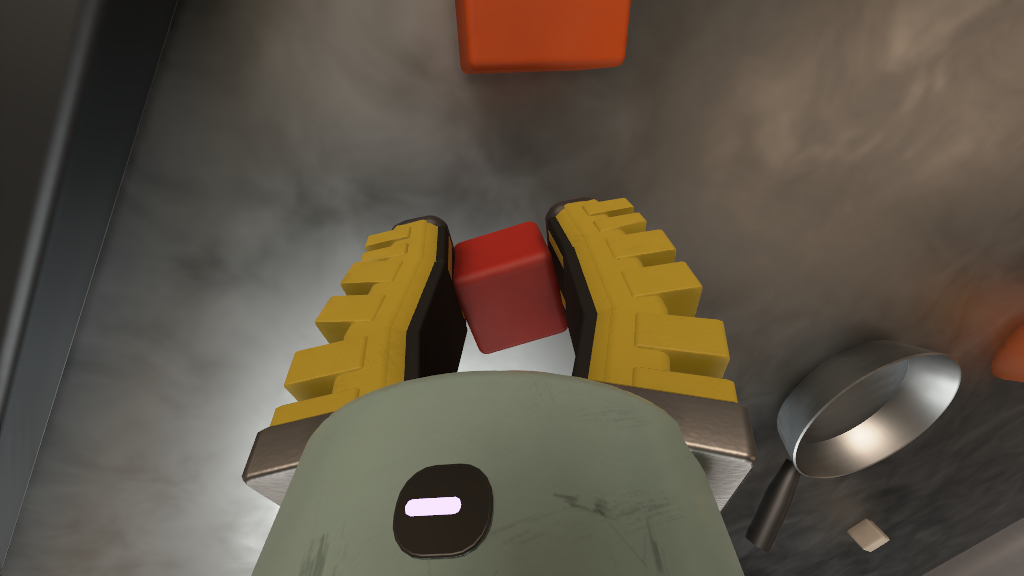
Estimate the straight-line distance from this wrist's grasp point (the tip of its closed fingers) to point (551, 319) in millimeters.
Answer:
23

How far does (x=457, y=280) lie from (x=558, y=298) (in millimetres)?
32

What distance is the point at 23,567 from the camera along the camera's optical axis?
274 mm

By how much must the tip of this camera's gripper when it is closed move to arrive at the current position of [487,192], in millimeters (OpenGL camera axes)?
(-11, 47, -85)

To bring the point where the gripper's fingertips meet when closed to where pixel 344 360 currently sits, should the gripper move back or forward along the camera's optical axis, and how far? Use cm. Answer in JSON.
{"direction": "back", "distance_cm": 4.4}

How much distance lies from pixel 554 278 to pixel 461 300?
0.03m

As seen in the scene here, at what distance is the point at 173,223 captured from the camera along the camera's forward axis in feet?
0.59

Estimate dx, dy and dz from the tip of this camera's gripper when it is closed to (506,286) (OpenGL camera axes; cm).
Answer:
(0.1, -0.6, 0.7)

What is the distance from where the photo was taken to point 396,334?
0.262ft

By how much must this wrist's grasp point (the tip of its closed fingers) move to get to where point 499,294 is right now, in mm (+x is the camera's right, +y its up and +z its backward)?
(-2, -8, 6)

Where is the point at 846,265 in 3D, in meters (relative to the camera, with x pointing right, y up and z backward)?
(0.257, 0.017, -0.281)

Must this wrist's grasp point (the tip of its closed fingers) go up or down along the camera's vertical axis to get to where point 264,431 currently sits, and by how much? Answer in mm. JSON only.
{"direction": "down", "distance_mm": 31}

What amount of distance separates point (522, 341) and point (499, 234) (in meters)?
0.04

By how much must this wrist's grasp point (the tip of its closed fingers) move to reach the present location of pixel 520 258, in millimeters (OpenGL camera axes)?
(5, 2, 10)

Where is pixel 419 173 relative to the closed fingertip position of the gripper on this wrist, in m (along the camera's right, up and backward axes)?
(-0.046, 0.054, -0.073)

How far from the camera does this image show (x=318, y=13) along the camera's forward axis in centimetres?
15.4

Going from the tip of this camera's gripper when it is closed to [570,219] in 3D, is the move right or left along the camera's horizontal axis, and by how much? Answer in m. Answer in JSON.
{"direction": "right", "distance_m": 0.019}

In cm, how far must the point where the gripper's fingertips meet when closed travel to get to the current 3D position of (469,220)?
9.8

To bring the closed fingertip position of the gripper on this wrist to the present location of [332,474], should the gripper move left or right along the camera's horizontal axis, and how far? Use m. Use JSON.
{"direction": "left", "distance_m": 0.019}

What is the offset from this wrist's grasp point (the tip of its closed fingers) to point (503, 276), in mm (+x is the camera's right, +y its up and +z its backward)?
(0, -3, 9)
